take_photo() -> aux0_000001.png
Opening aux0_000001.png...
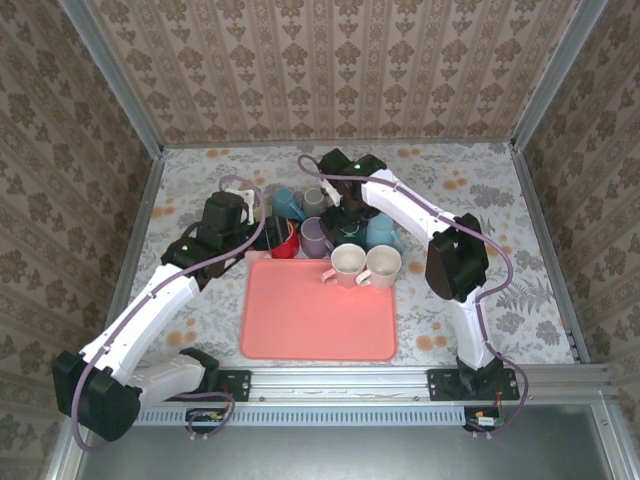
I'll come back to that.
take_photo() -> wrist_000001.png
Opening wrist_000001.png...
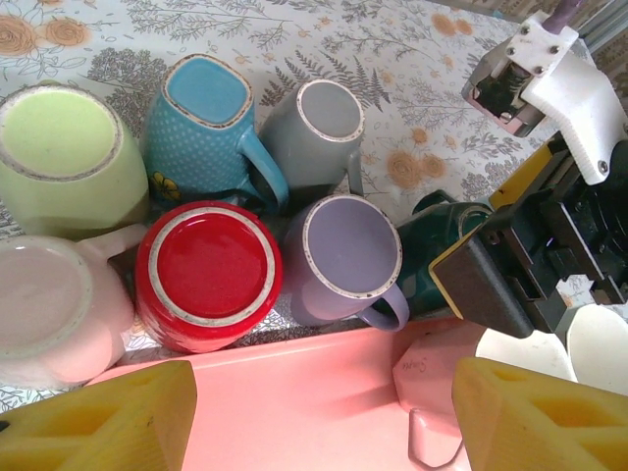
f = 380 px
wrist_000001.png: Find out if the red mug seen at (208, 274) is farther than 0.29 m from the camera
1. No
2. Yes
1
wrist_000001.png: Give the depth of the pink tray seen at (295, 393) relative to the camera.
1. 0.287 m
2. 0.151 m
1
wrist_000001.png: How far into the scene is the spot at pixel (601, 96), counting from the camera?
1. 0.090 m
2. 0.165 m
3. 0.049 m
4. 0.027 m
2
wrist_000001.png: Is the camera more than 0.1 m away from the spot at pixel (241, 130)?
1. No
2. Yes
2
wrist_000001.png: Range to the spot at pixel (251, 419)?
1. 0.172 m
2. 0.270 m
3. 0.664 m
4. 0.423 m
2
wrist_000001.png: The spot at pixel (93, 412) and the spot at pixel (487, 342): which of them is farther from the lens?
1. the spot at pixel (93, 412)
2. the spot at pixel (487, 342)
2
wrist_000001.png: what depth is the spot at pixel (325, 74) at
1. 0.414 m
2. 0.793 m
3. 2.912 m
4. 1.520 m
1
